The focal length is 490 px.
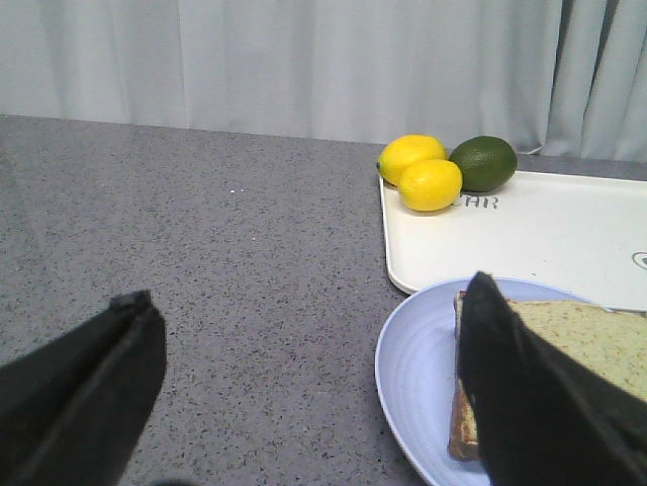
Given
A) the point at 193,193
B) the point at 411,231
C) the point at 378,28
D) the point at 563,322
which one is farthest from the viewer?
the point at 378,28

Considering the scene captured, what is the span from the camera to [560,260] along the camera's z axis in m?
0.50

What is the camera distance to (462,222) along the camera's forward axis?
555 millimetres

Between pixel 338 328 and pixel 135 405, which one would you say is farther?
pixel 338 328

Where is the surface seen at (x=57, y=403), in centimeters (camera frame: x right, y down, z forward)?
(-3.7, 2.6, 7.0)

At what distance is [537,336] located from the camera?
0.09 meters

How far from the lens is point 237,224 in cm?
52.8

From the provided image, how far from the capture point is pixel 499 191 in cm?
62.3

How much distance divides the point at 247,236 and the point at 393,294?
164 mm

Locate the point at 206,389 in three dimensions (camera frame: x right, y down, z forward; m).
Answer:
(-0.081, 0.117, 0.345)

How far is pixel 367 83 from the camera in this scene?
702 millimetres

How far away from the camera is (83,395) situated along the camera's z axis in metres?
0.07

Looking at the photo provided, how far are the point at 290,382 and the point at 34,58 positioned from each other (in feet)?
2.03

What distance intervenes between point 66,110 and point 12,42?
4.32 inches

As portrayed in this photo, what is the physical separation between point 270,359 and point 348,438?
83 mm

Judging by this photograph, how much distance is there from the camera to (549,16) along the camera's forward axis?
63.2 centimetres

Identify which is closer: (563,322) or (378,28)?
(563,322)

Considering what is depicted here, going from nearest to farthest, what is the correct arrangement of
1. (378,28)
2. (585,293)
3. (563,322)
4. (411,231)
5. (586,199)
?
1. (563,322)
2. (585,293)
3. (411,231)
4. (586,199)
5. (378,28)

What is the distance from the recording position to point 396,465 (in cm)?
30.7

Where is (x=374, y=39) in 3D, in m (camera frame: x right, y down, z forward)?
(0.068, -0.243, 0.671)

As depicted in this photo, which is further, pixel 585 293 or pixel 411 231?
pixel 411 231

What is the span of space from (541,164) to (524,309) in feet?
1.42

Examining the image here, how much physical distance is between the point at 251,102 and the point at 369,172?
8.17 inches
